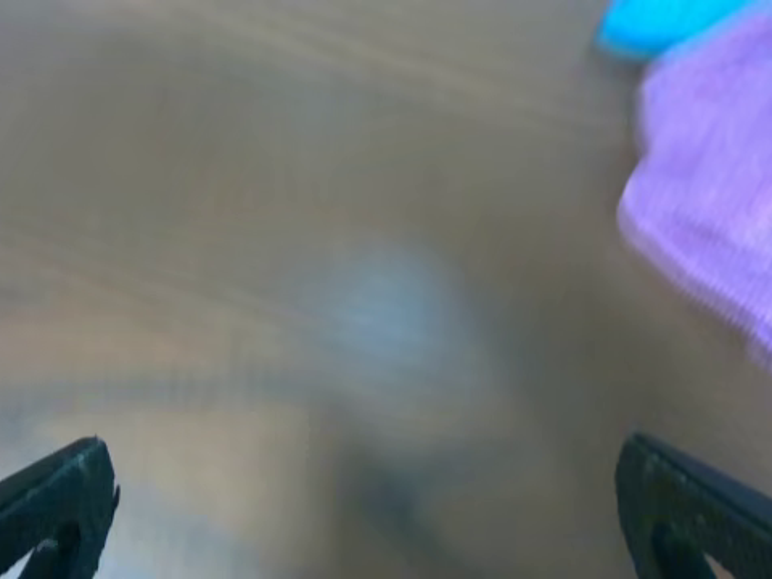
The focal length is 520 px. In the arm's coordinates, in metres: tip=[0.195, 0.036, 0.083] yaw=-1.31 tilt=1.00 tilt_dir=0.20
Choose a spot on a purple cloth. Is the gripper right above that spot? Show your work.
Purple cloth: pixel (750, 201)
Spot straight below the gripper: (334, 542)
Offset right in the image ≈ 0.192 m
Offset up in the image ≈ 0.144 m
Image right, in the arm's axes = (cos(yaw), sin(yaw)) = (cos(-1.31), sin(-1.31)) = (0.258, -0.966)
Image up, in the arm's axes = (-sin(yaw), cos(yaw)) = (0.966, 0.258)
Move = offset right × image right + offset up × image up = 0.192 × (0.258, -0.966) + 0.144 × (0.966, 0.258) = (0.189, -0.148) m
New position = tip + move = (0.195, 0.036) + (0.189, -0.148) = (0.384, -0.112) m
Distance to move = √(0.189² + (-0.148)²) = 0.240 m
Lined up (within 0.02 m)? 0.240 ≥ 0.02, so no
